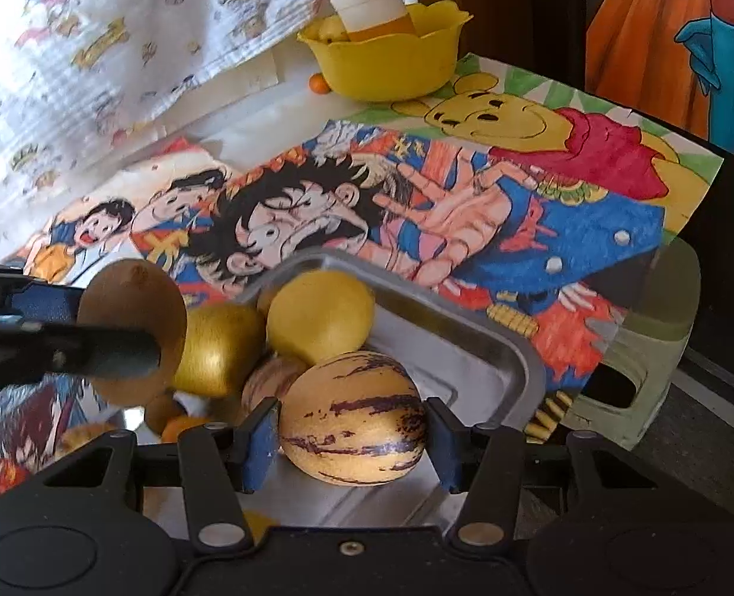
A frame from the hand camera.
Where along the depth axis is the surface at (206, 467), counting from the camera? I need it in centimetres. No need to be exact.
The camera is 8 centimetres from the surface at (206, 467).

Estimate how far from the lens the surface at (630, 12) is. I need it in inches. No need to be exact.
20 inches or so.

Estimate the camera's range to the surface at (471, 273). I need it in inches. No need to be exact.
12 inches, roughly.

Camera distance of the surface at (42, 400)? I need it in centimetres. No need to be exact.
Around 26 centimetres.

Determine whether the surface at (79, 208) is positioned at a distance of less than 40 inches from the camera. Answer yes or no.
yes

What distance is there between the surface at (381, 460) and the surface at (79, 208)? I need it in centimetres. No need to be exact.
Roughly 51 centimetres.

